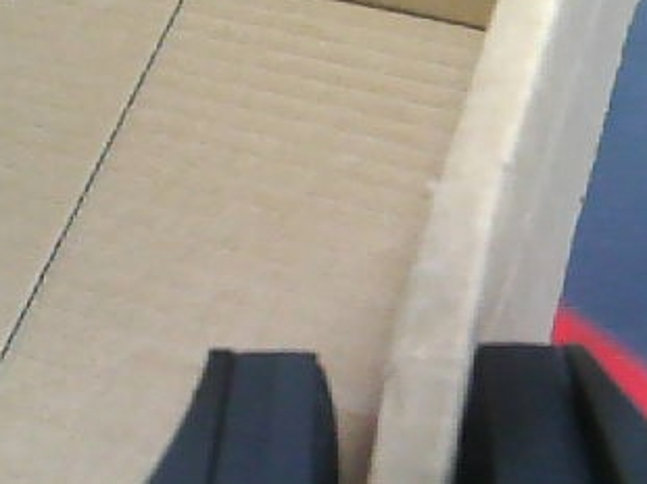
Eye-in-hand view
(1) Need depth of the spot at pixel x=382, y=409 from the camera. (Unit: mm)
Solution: Around 96 mm.
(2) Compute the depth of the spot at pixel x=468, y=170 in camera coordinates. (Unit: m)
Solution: Maybe 0.100 m.
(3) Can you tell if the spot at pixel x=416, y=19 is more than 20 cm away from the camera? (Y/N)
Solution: Y
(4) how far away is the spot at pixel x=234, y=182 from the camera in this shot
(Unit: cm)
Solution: 32.6 cm, roughly.
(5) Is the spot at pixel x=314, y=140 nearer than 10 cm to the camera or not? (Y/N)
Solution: N
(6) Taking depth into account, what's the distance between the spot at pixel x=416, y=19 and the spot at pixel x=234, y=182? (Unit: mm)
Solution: About 84 mm apart.
